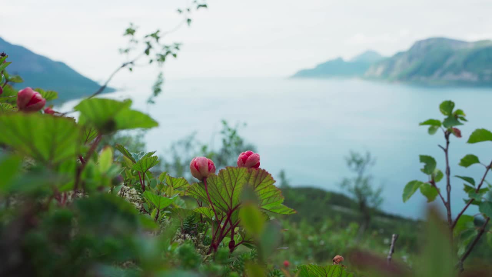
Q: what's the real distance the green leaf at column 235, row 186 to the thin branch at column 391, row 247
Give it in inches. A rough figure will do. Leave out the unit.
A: 8
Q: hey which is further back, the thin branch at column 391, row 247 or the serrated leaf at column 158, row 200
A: thin branch
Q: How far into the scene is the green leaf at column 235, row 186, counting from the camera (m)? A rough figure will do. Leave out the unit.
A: 0.30
